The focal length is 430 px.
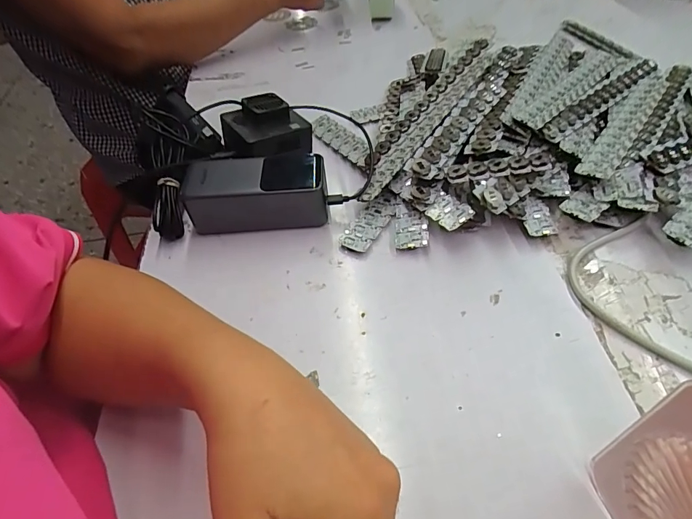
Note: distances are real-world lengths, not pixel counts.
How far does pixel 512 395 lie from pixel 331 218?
22.1 centimetres

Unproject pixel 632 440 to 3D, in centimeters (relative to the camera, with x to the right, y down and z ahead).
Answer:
(14.1, 8.9, 21.3)

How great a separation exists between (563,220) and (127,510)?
15.79 inches

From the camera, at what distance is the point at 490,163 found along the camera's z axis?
1.267 ft

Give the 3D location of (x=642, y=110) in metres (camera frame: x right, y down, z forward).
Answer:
(0.300, -0.151, 0.435)

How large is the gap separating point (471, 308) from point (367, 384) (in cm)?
10.4

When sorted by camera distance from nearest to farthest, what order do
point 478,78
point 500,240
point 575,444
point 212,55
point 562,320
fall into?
1. point 575,444
2. point 562,320
3. point 500,240
4. point 478,78
5. point 212,55

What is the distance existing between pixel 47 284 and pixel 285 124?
277mm

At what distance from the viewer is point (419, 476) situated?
0.879ft

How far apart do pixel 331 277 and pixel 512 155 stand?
0.199 meters

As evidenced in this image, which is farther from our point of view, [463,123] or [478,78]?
[478,78]

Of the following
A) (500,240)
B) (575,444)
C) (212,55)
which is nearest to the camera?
(575,444)

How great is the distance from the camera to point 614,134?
0.413 m

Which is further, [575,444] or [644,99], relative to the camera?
[644,99]

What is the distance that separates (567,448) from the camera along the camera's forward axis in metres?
0.269

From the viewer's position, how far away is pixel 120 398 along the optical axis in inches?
11.10

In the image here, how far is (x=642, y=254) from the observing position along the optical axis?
1.187 ft

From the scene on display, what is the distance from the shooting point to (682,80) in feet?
1.603

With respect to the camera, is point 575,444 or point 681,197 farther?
point 681,197

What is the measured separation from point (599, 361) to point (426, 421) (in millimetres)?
133

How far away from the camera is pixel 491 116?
42.6 centimetres

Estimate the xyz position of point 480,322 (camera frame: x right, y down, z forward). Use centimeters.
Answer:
(10.5, 4.9, 33.6)

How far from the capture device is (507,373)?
30.7 centimetres
